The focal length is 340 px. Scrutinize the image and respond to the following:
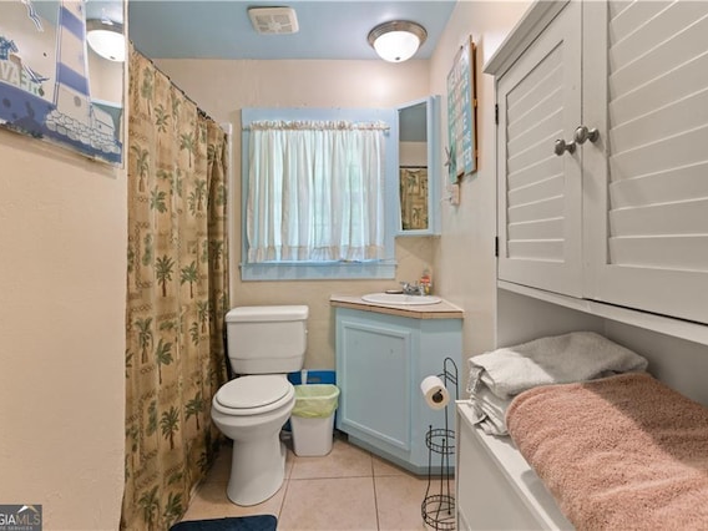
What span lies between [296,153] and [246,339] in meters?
1.24

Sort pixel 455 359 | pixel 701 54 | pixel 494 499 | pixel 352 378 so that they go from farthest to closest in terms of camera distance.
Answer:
1. pixel 352 378
2. pixel 455 359
3. pixel 494 499
4. pixel 701 54

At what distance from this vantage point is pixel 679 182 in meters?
0.43

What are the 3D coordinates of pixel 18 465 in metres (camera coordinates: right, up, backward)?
(-0.66, -0.39, -0.68)

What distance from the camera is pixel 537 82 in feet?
2.44

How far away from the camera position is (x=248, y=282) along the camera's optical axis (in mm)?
2330

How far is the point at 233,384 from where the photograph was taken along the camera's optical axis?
1.82 metres

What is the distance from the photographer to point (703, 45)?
40 centimetres

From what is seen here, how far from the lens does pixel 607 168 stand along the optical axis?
1.80 feet

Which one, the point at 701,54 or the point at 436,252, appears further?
the point at 436,252

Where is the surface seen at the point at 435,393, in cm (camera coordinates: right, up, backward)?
(30, -46, -121)

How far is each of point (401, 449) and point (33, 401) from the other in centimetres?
156

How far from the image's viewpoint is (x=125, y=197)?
103 cm

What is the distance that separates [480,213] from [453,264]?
450mm

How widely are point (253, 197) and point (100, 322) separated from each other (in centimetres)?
149

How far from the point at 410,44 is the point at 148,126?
4.91 feet

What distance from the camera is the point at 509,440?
2.50ft

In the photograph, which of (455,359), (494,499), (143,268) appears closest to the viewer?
(494,499)

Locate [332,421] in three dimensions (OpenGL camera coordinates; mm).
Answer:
(-130, -947, -2050)

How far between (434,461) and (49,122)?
1953 millimetres

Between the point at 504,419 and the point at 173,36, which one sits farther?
the point at 173,36

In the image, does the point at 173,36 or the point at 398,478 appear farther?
the point at 173,36

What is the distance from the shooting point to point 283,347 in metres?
2.07
